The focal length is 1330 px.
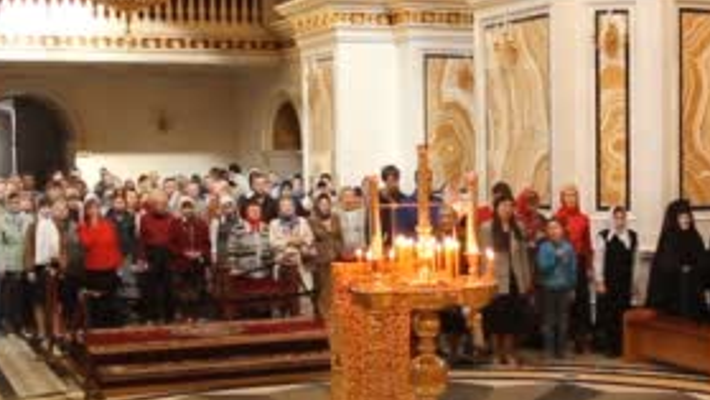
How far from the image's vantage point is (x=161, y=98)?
24.7 metres

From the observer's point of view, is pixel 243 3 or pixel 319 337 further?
pixel 243 3

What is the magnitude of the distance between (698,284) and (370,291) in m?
4.96

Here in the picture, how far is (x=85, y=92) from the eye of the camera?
79.6 feet

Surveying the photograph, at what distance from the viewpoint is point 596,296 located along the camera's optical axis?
39.6ft

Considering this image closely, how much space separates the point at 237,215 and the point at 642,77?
4388 mm

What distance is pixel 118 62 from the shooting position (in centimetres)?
2273

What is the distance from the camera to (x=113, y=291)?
1261 centimetres

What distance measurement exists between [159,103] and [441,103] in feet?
27.3

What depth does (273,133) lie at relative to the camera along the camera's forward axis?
23460 millimetres

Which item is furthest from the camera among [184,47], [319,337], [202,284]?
[184,47]

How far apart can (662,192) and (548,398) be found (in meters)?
3.24

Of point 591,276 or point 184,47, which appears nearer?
point 591,276

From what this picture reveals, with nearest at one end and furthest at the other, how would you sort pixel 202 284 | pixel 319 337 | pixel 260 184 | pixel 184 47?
pixel 319 337
pixel 202 284
pixel 260 184
pixel 184 47

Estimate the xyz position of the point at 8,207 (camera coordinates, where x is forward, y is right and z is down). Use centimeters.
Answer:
(1405, -352, 8)

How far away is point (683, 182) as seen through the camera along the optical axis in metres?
12.3

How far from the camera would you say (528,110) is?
1296 centimetres

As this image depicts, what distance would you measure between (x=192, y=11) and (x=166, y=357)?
12.1 metres

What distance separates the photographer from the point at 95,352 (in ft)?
36.4

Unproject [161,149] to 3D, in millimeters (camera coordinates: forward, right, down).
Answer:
(24620, -3478, -923)

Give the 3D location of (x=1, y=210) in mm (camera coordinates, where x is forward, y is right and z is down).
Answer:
(14189, -3627, 105)

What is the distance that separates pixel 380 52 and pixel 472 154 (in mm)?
2108

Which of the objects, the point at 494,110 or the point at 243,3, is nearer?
the point at 494,110
